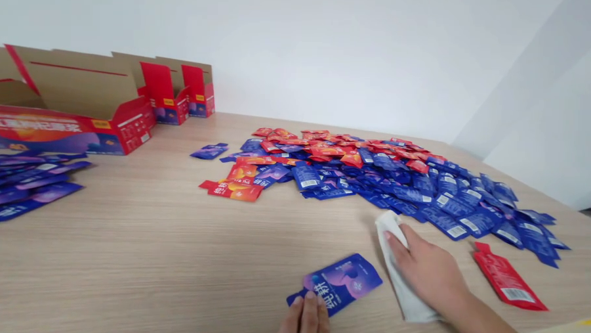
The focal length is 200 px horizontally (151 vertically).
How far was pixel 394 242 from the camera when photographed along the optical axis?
0.327 m

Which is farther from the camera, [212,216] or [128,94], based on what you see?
[128,94]

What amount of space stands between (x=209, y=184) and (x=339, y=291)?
378 mm

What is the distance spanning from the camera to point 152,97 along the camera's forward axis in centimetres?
74.8

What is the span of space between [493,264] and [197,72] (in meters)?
1.148

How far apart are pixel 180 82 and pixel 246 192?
73.4cm

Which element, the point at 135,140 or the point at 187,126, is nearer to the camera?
the point at 135,140

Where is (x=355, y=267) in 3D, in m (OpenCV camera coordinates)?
(0.097, 0.209, 0.324)

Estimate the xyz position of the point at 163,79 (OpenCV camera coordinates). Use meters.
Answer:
(-0.431, -0.384, 0.711)

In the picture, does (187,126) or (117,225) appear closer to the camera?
(117,225)

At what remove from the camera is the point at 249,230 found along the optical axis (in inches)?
15.38

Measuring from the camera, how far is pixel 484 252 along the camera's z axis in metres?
0.376

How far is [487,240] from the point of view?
416 millimetres

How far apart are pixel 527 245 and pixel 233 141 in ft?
2.910

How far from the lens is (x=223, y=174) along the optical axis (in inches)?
21.45

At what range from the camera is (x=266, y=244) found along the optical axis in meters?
0.365

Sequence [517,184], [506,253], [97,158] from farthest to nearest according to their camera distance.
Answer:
1. [517,184]
2. [97,158]
3. [506,253]

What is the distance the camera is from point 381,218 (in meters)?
0.359

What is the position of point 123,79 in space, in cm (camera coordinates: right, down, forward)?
(-46.3, -31.8, 59.9)

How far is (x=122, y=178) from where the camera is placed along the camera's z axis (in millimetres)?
507

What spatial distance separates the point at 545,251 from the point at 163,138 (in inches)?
42.98

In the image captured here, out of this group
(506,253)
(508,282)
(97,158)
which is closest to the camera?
(508,282)

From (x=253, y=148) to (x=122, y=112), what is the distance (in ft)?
1.106
